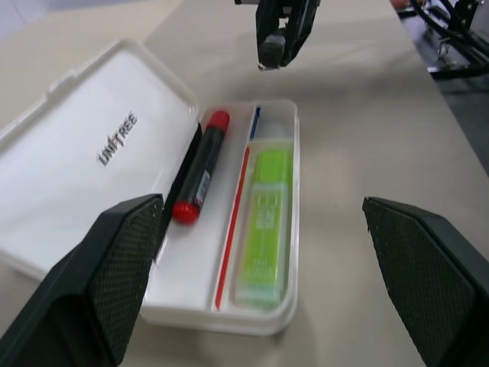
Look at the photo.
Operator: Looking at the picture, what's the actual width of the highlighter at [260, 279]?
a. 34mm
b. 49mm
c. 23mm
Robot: c
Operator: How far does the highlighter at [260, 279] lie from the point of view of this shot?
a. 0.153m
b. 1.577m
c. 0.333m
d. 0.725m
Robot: a
